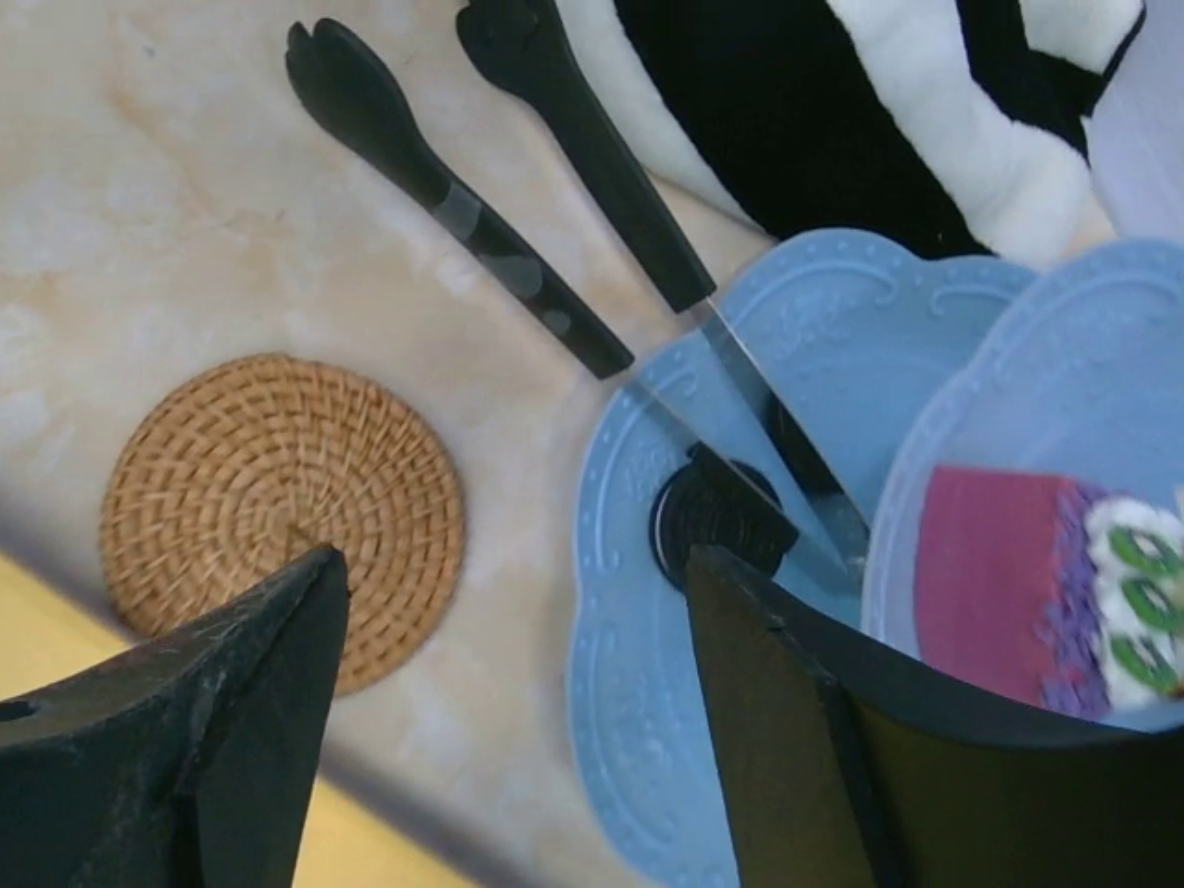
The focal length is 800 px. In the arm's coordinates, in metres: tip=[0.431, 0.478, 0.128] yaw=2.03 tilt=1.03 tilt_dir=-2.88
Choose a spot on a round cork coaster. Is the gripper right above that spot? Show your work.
Round cork coaster: at (283, 461)
Spot straight below the gripper: (430, 556)
Offset right in the image ≈ -0.042 m
Offset up in the image ≈ 0.028 m
Image right, in the arm's axes = (cos(yaw), sin(yaw)) = (cos(2.03), sin(2.03)) = (-0.443, 0.896)
Image up, in the arm's axes = (-sin(yaw), cos(yaw)) = (-0.896, -0.443)
Move = offset right * image right + offset up * image up = -0.042 * (-0.443, 0.896) + 0.028 * (-0.896, -0.443) = (-0.006, -0.050) m
New position = tip + move = (0.431, 0.478) + (-0.006, -0.050) = (0.425, 0.428) m
Distance to move = sqrt((-0.006)^2 + (-0.050)^2) = 0.050 m
Lined up (within 0.02 m)? 0.050 >= 0.02, so no
